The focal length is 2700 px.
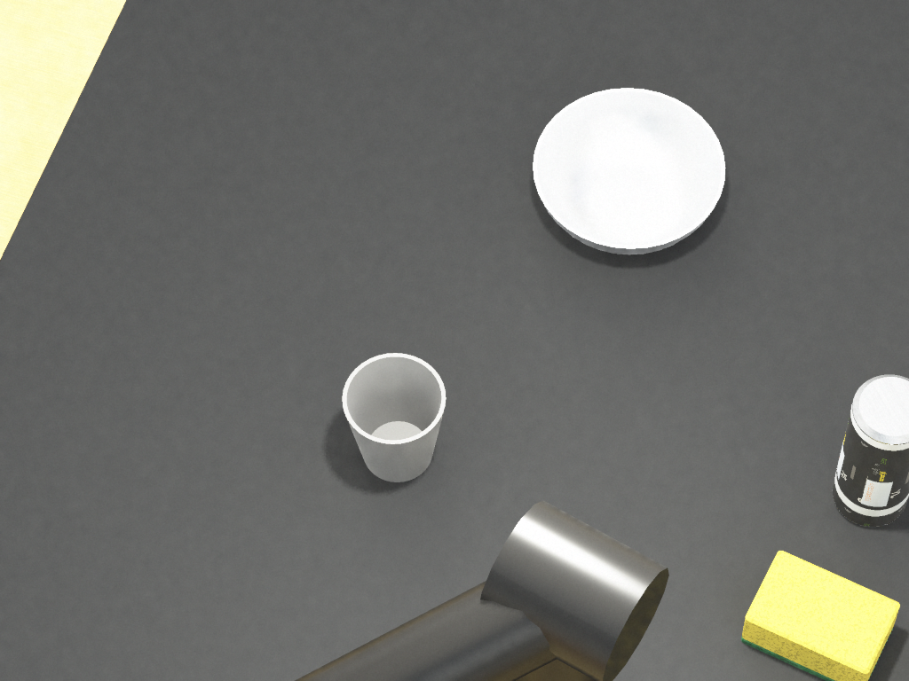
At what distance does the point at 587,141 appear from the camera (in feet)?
6.727

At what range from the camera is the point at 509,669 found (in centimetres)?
134.7

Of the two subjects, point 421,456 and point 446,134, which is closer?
point 421,456

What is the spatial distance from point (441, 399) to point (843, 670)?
33.0cm

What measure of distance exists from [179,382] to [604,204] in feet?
1.137

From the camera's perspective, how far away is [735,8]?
2131 millimetres

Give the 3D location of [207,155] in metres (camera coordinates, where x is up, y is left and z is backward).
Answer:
(0.142, 0.189, -2.069)

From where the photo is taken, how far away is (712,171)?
79.40 inches

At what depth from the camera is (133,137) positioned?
207.8 cm

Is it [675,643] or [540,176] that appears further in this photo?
[540,176]

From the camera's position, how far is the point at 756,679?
6.065ft

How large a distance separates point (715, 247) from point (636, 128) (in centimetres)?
11.3

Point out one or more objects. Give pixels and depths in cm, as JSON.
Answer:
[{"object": "cup", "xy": [395, 414], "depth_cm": 194.1}, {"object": "sponge", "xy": [818, 621], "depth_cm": 182.5}]

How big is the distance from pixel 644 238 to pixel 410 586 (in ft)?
1.085

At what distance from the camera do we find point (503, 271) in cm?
201.4

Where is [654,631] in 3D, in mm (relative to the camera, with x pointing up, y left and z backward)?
(-201, -138, -1868)

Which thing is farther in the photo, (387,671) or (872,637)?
(872,637)

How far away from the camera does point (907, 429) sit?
179.2cm
